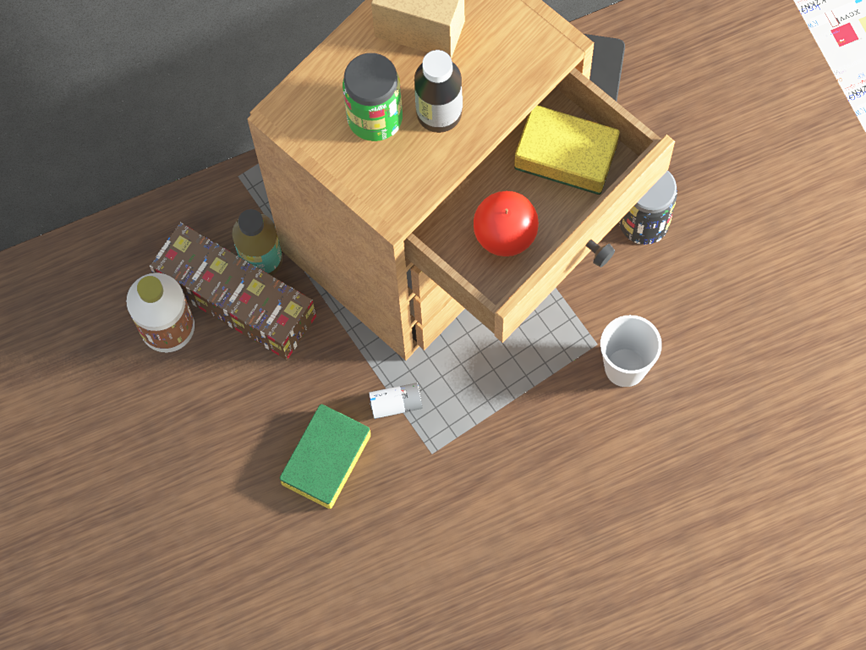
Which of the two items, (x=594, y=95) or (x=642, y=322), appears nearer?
(x=594, y=95)

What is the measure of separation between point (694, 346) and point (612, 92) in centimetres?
35.6

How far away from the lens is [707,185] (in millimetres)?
2589

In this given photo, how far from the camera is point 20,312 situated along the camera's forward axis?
2553 mm

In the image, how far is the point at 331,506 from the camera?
8.065 feet

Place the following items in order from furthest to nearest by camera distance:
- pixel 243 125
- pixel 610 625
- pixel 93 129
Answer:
pixel 243 125 → pixel 93 129 → pixel 610 625

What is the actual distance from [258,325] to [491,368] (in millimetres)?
296

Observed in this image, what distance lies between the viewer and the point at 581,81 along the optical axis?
2221mm

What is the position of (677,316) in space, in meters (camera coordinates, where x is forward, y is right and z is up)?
(2.535, 0.307, 0.010)

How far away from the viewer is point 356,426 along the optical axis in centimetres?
246.7

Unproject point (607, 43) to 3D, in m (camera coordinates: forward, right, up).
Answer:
(2.645, 0.229, 0.368)

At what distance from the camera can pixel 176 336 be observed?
2.49m

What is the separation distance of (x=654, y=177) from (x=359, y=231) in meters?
0.33

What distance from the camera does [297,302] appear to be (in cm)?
247.9

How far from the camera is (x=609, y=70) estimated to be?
263.3 cm

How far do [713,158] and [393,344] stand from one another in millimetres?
484

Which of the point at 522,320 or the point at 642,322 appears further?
the point at 642,322

